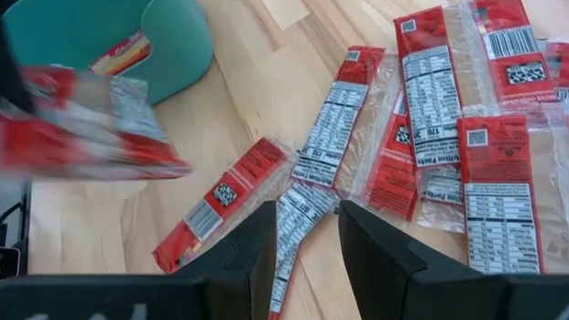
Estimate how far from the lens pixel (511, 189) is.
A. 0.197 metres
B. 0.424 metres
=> A
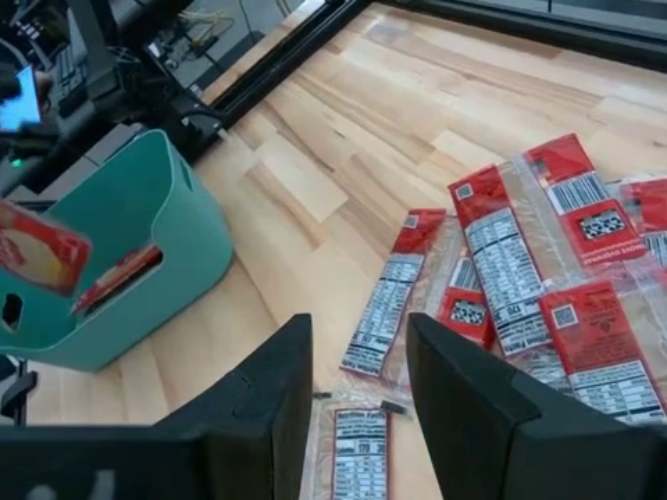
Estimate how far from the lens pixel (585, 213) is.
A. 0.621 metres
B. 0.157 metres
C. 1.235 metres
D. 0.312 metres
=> D
